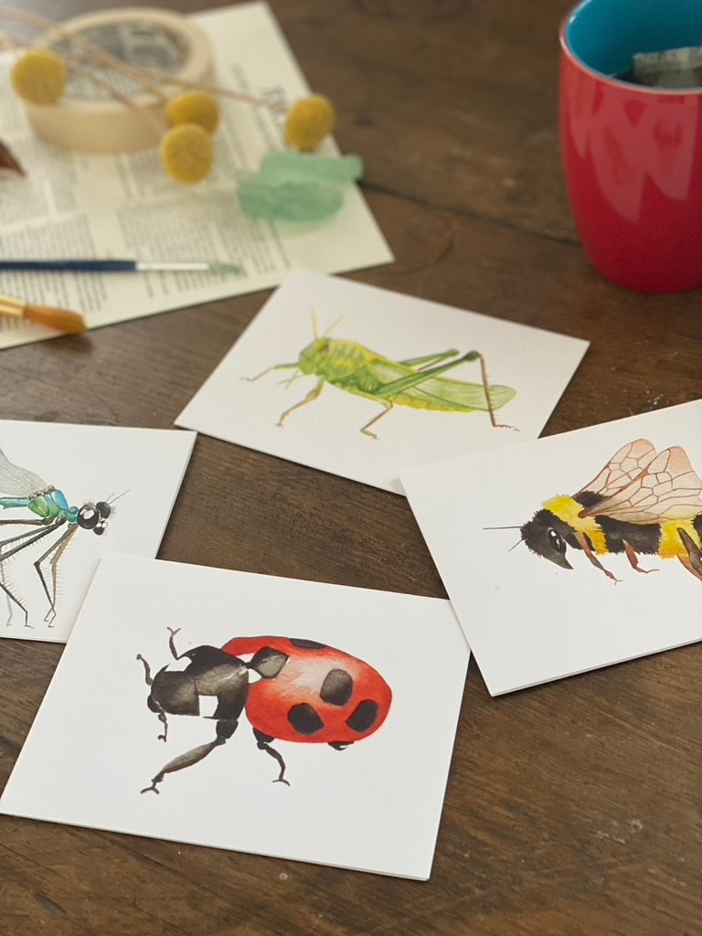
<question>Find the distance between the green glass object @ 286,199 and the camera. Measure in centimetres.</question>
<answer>73.8 centimeters</answer>
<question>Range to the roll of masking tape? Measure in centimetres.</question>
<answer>80.9 centimeters</answer>
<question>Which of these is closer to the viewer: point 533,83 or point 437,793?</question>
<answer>Point 437,793</answer>
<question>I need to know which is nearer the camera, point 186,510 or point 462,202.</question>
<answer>Point 186,510</answer>
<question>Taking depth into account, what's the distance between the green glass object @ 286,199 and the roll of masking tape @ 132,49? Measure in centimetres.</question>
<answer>13.8 centimeters</answer>
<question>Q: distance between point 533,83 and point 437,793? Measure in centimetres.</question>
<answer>40.0 centimeters</answer>
